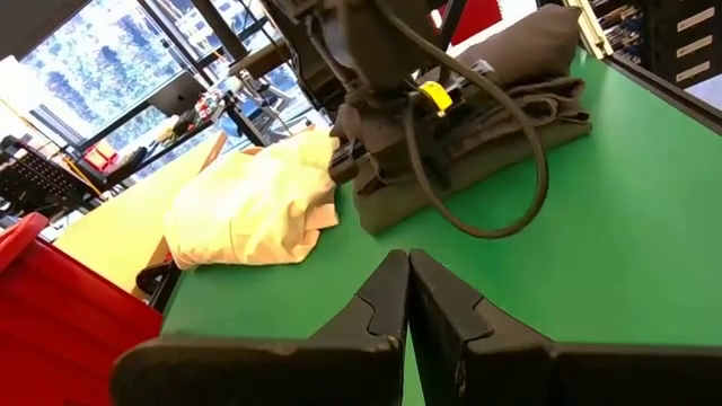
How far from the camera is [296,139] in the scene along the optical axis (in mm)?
610

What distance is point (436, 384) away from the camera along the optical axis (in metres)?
0.076

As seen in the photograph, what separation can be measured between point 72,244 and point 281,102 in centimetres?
207.3

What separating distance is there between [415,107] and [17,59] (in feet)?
13.558

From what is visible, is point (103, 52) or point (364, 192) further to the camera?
point (103, 52)

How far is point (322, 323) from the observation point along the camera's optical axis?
1.298 ft

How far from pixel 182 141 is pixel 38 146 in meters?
0.801

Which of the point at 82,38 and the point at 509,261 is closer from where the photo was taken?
the point at 509,261

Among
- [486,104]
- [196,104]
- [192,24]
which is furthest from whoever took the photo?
[192,24]

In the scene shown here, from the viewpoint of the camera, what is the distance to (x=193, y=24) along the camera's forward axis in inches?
117.40

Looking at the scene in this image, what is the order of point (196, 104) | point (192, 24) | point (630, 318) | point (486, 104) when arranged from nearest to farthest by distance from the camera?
point (630, 318) < point (486, 104) < point (196, 104) < point (192, 24)

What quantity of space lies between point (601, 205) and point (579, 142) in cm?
9.7

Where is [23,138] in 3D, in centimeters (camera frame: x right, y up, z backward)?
(-181.2, 36.5, -192.1)

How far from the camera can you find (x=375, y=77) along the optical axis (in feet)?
0.834

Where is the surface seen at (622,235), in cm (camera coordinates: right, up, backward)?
(21.2, -2.3, -29.7)

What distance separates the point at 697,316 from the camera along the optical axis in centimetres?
23.5

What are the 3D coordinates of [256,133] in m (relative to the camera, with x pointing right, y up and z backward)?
(-0.669, 0.455, -2.272)

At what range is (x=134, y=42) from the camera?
3.050 meters

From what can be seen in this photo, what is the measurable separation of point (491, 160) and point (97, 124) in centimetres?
400.0

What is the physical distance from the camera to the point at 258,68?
3.372 feet

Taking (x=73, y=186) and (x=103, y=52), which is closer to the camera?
(x=73, y=186)

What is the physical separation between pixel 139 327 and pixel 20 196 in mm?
2289

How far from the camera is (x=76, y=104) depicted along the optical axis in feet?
10.612
